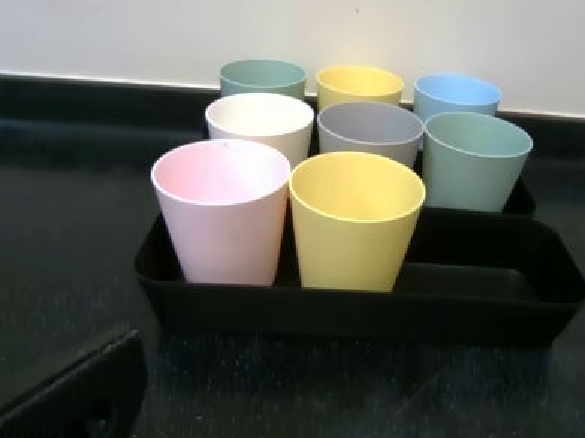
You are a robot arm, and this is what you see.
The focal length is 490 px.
- If the green cup near 461,187 should be pushed away from the yellow cup near 358,193, do the fingers go on its right or left side in the camera image?
- left
- Would a robot be mistaken if it reported that the yellow cup near 358,193 appears left of the pink cup near 219,178 in the camera image?
- yes
- If this photo were rotated 90 degrees counterclockwise, would the pink cup near 219,178 end up above or below the green cup near 461,187?
- below
